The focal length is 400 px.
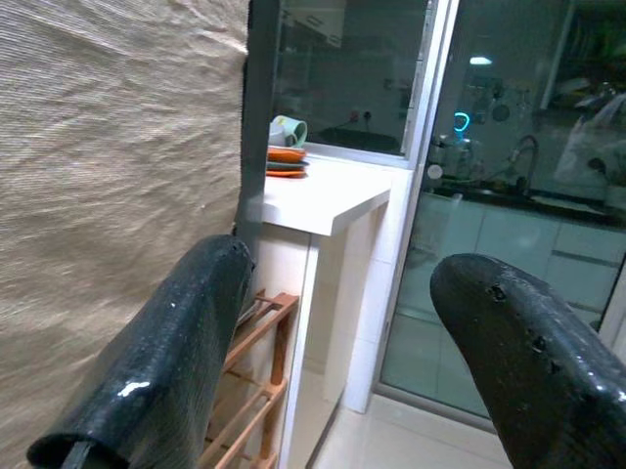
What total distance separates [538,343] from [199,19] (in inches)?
14.56

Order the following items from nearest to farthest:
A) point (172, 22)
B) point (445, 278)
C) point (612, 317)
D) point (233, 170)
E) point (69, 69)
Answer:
point (445, 278)
point (69, 69)
point (172, 22)
point (233, 170)
point (612, 317)

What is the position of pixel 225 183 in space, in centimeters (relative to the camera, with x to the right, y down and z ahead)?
(-9.2, -4.9, 42.6)

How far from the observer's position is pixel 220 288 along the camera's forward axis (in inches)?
3.07

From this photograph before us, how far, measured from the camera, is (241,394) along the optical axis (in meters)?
0.654

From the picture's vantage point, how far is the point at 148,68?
302 millimetres

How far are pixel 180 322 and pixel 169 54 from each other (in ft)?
1.038

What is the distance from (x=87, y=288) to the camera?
0.953 feet

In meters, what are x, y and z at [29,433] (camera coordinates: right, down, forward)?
(-0.196, 0.144, 0.275)

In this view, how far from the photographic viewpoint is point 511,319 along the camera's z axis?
0.230ft

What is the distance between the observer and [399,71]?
0.992 meters

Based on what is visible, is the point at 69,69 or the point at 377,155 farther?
the point at 377,155

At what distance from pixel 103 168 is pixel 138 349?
264mm

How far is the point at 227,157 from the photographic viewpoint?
42.1 centimetres

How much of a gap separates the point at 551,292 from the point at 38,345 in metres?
0.308

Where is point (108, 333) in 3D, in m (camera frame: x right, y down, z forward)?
(-0.163, 0.085, 0.315)

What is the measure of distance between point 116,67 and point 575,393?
1.030 ft

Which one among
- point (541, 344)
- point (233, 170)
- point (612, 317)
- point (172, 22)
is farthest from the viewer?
point (612, 317)

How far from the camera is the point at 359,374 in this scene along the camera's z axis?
111.8 cm

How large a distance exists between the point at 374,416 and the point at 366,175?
0.709 meters

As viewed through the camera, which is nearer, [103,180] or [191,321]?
[191,321]

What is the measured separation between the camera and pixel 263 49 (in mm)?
452

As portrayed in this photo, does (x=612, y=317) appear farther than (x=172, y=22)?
Yes
